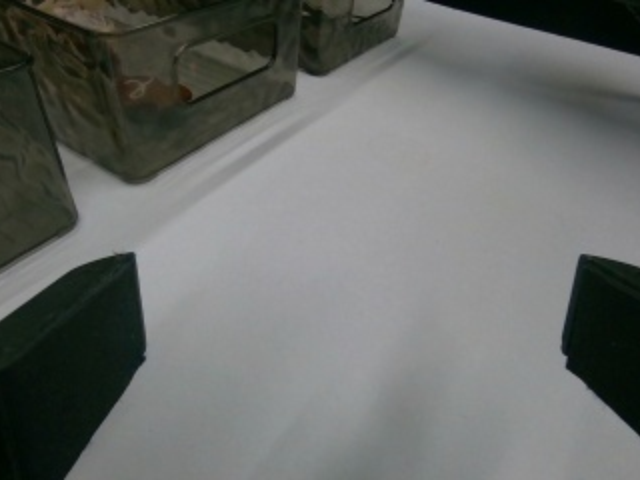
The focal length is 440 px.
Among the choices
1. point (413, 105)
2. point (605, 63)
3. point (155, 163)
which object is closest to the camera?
point (155, 163)

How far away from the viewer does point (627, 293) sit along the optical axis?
70mm

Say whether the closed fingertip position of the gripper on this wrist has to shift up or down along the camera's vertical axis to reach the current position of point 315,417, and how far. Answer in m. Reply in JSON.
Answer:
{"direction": "down", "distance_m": 0.054}

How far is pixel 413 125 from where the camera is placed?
0.307 meters

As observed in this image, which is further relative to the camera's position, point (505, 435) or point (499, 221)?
point (499, 221)

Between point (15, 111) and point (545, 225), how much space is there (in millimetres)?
255

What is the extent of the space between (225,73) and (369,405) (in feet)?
0.885

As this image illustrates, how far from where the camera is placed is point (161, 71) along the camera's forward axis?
0.202m

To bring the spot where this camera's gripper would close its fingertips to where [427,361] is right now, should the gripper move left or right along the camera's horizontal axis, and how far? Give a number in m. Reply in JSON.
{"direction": "right", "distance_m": 0.034}

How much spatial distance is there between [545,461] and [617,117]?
0.318m

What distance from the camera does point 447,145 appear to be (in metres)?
0.293

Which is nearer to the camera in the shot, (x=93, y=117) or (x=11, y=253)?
(x=11, y=253)

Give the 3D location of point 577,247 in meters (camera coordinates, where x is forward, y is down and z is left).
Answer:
(0.233, 0.004, -0.137)

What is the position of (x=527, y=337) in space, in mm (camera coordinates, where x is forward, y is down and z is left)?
(186, 42, -89)

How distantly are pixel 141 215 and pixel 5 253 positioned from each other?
0.190 ft

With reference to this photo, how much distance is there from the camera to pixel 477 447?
0.149m

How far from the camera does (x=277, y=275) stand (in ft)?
0.638

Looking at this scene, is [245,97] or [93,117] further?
[245,97]

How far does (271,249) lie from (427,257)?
0.076m

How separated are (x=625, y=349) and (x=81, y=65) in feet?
0.709

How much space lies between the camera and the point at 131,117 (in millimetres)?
201

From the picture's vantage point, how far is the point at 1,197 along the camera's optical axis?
16.2 cm

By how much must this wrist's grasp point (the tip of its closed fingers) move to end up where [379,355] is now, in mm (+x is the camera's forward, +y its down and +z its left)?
(58, 38, -15)

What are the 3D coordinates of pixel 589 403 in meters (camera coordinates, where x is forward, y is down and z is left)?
(0.167, 0.063, -0.103)

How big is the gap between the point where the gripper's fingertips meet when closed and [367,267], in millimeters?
92

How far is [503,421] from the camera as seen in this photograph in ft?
0.516

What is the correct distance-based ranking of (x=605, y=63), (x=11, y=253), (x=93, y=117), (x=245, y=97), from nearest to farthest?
(x=11, y=253) → (x=93, y=117) → (x=245, y=97) → (x=605, y=63)
